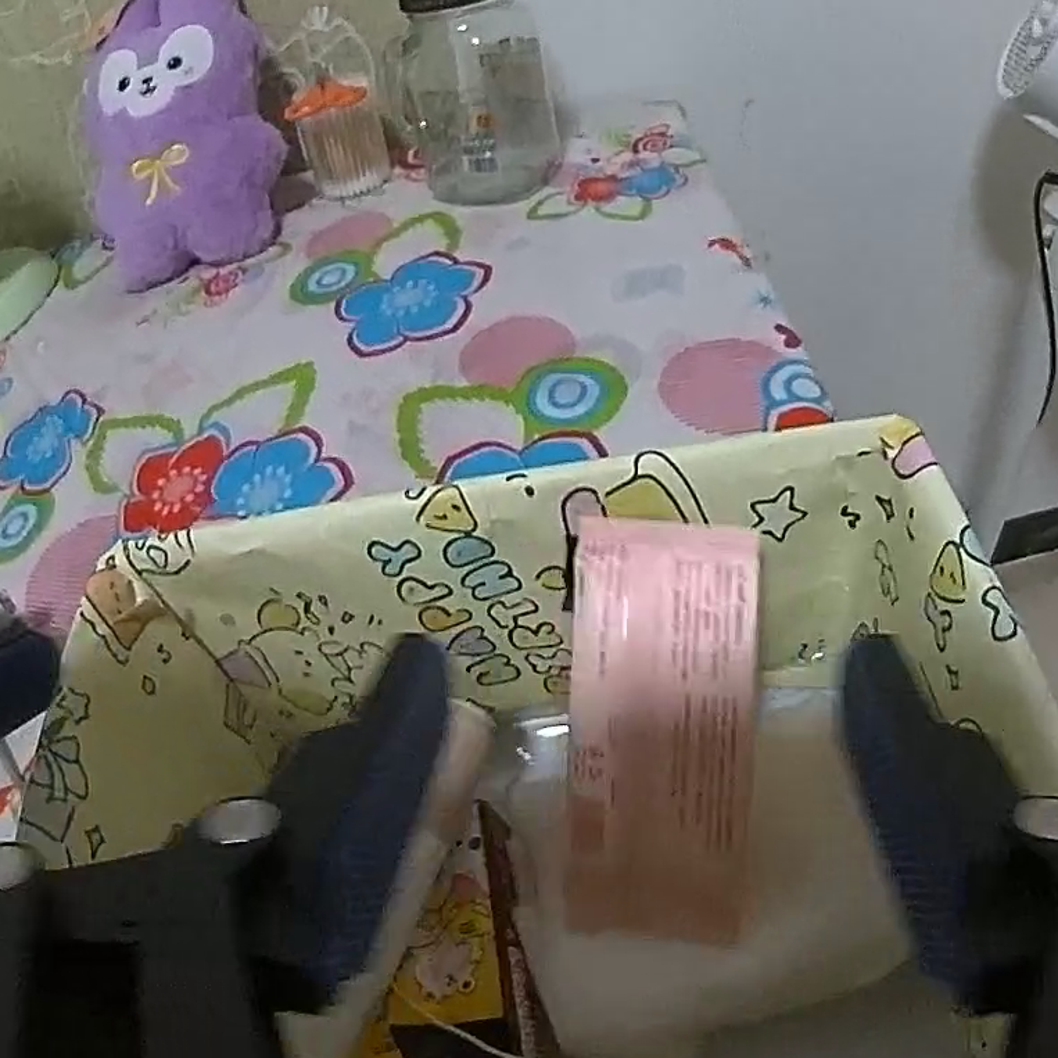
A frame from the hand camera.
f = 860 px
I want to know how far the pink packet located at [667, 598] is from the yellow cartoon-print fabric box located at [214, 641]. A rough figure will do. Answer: ~12cm
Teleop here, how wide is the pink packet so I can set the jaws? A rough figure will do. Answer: ~4cm
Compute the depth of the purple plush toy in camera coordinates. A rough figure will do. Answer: ~46cm
